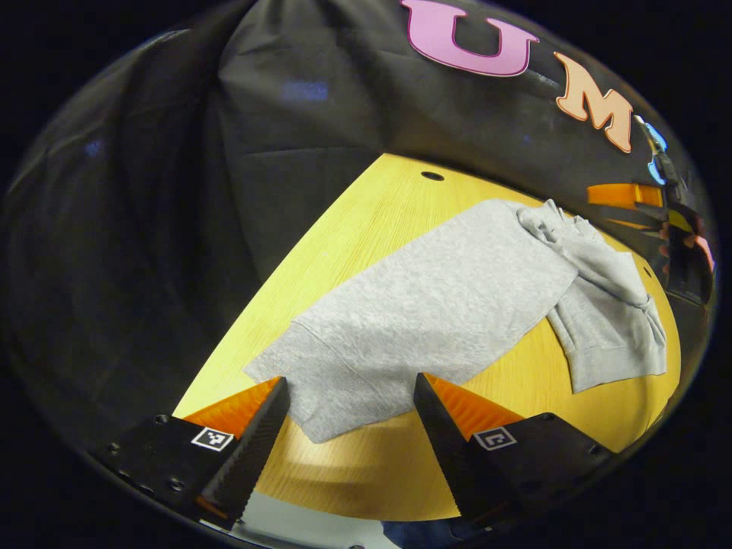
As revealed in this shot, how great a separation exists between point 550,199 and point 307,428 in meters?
0.659

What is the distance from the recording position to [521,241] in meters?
0.311

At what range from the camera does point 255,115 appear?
1.289ft

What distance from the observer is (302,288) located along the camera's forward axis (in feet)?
0.706

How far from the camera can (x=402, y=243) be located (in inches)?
11.02

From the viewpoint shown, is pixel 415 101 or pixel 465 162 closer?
pixel 415 101

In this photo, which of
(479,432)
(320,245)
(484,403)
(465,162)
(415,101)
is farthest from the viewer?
(465,162)

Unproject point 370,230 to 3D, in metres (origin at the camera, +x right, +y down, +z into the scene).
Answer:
(0.006, -0.061, 0.295)

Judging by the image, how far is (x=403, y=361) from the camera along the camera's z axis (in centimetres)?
16.6

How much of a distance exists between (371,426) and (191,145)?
1.925 feet

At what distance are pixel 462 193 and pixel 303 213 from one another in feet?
1.299

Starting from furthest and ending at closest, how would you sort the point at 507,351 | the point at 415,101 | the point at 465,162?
the point at 465,162 > the point at 415,101 > the point at 507,351

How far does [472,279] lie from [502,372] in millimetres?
112

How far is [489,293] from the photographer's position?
0.225 metres

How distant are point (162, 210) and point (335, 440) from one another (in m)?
0.509

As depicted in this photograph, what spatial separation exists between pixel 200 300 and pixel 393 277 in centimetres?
55.7

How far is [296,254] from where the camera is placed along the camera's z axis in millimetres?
248

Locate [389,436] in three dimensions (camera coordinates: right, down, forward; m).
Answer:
(0.017, 0.119, 0.125)

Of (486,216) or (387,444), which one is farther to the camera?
(486,216)

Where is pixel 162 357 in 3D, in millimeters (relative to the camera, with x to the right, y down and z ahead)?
(-506, 236, 415)

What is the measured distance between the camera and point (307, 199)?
581mm

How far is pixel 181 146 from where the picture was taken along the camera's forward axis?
311 mm

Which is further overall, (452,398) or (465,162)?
(465,162)
